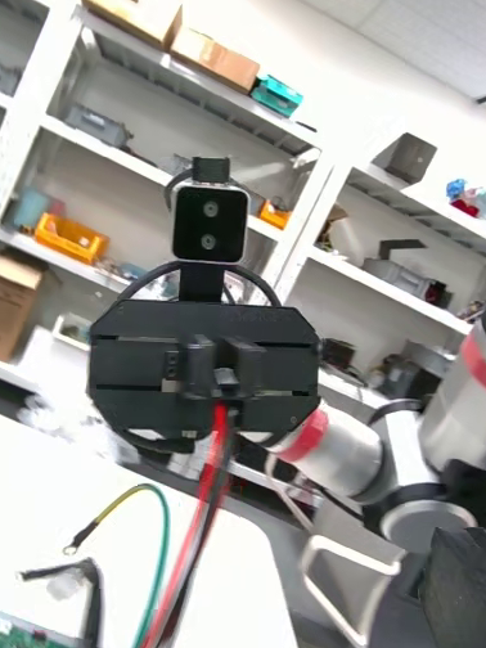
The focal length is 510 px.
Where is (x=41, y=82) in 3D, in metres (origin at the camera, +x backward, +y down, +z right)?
(-2.116, -1.046, -0.870)

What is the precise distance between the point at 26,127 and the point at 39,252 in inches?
21.53

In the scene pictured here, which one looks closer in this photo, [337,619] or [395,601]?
[337,619]

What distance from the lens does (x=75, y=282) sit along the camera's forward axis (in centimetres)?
253.7

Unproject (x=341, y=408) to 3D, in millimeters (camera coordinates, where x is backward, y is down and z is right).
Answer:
(-2822, 465, 539)

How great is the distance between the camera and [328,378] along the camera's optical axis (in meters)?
2.674

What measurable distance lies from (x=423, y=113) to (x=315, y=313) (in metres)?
1.229

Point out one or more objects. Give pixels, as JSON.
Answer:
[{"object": "red wire", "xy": [178, 570]}, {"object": "green wire", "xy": [166, 535]}]

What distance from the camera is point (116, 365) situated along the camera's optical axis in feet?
0.821

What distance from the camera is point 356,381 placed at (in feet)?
9.291

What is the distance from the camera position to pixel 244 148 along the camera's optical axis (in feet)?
8.369

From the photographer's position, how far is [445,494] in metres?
0.391

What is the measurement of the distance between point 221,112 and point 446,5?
1.106m

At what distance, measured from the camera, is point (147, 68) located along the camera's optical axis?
2.254 meters

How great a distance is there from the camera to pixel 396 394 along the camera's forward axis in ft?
9.409

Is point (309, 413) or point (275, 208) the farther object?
point (275, 208)

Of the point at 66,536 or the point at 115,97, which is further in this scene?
the point at 115,97

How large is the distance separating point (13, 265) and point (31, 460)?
1732 millimetres
